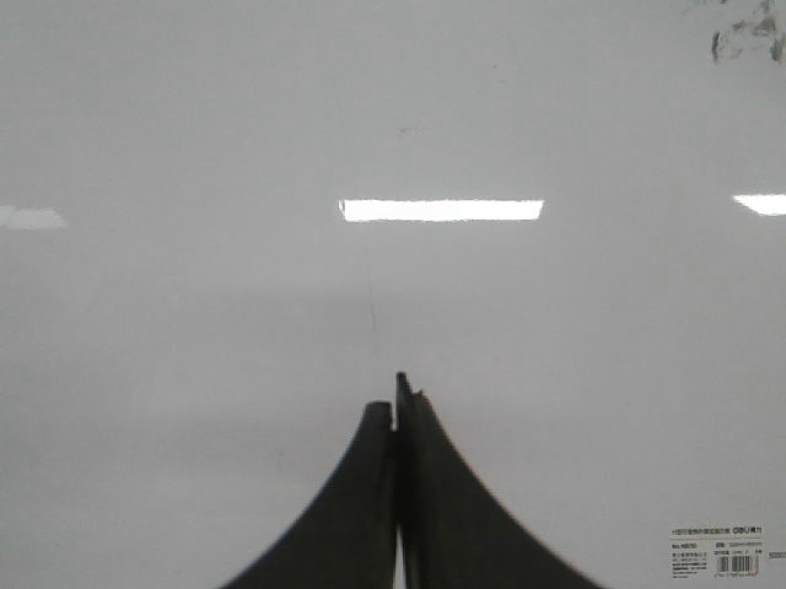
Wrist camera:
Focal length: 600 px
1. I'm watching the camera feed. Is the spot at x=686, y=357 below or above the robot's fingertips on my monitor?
above
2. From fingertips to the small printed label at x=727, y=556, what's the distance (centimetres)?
32.6 centimetres
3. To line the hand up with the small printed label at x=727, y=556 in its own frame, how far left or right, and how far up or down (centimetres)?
18.9 centimetres to the right, 19.9 centimetres down
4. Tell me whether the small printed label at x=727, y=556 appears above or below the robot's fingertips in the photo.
below
